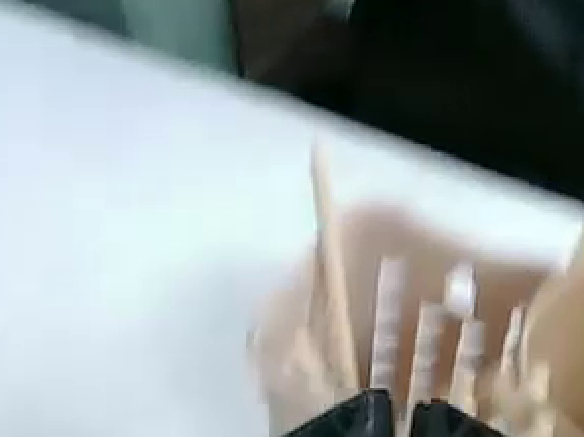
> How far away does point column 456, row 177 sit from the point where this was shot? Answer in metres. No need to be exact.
0.52
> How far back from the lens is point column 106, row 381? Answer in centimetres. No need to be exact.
42
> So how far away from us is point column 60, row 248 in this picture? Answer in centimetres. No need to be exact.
48
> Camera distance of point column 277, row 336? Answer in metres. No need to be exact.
0.25
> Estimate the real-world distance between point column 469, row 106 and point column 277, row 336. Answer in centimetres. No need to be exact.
63
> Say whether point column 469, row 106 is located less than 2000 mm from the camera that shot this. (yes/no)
yes
